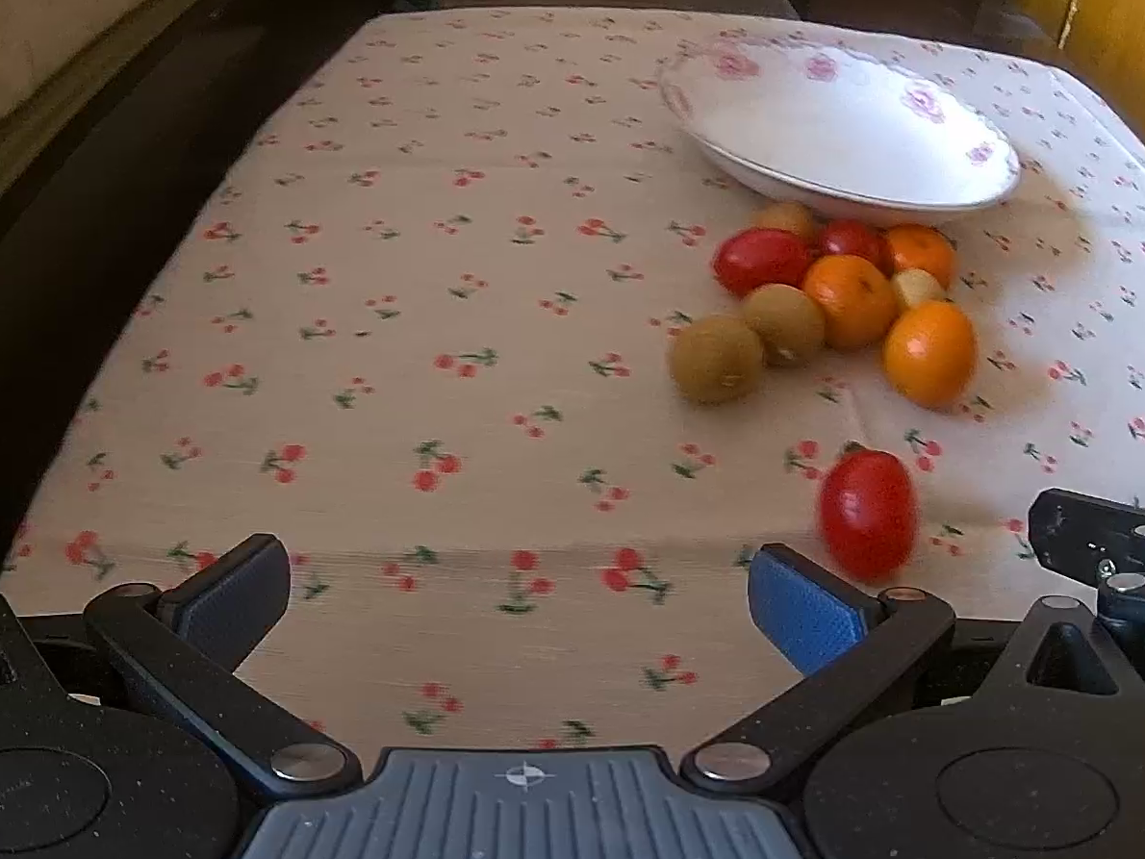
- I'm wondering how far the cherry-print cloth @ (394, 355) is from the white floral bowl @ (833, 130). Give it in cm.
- around 26.3 cm
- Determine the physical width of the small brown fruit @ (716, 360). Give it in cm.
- around 3.0 cm
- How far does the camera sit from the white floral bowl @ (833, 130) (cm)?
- around 34.2 cm
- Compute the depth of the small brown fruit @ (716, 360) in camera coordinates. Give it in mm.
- around 214 mm
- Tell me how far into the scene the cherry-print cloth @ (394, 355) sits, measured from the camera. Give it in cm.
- around 24.3 cm
